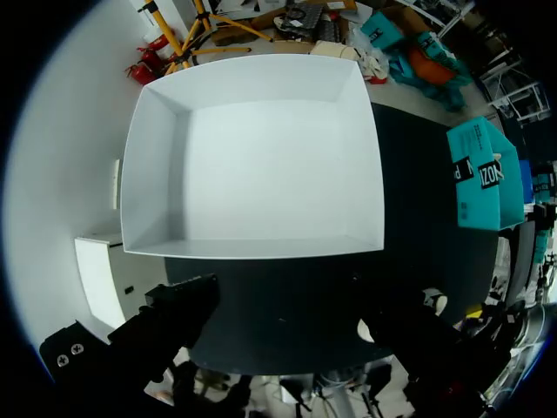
How far does the point at [426, 259] lie from the point of view of this shot in centimetres? No need to be exact. Answer in JSON.
Answer:
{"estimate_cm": 35}
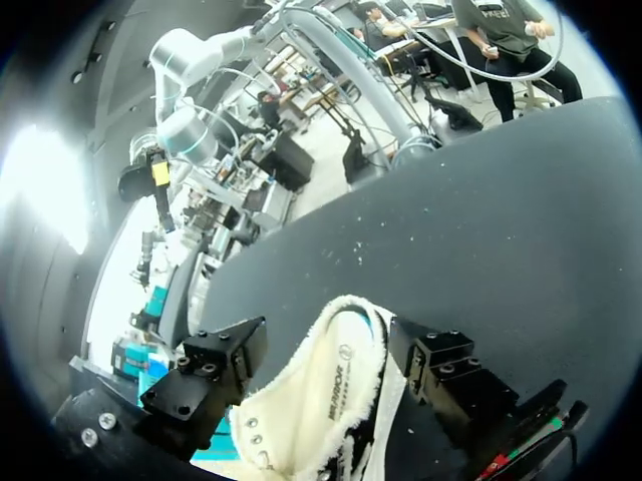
How far does the point at [198, 341] lie from the point of view of this shot in centimetres? No need to be exact. Answer in JSON.
Answer:
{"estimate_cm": 7}
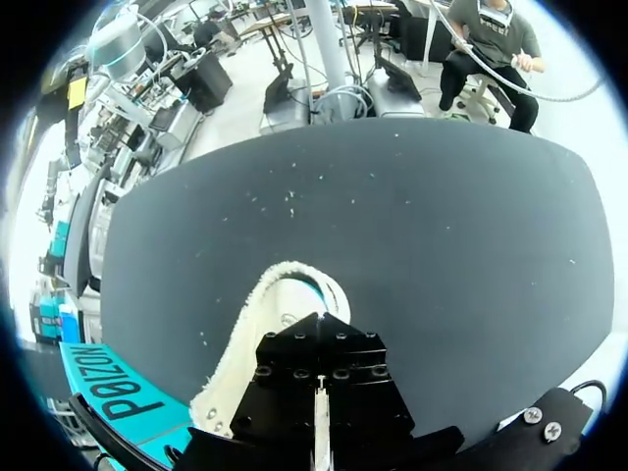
How far does the point at [477, 128] lie from the point of view of this shot in centimetres? No need to be exact. Answer in JSON.
Answer:
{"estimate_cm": 19}
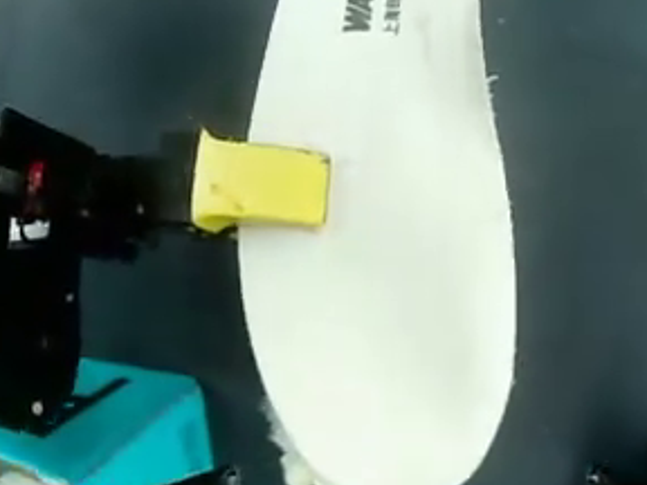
How far does the point at [239, 465] lie from the point of view of this shot in centimetres? No need to be exact. Answer in JSON.
Answer:
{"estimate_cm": 34}
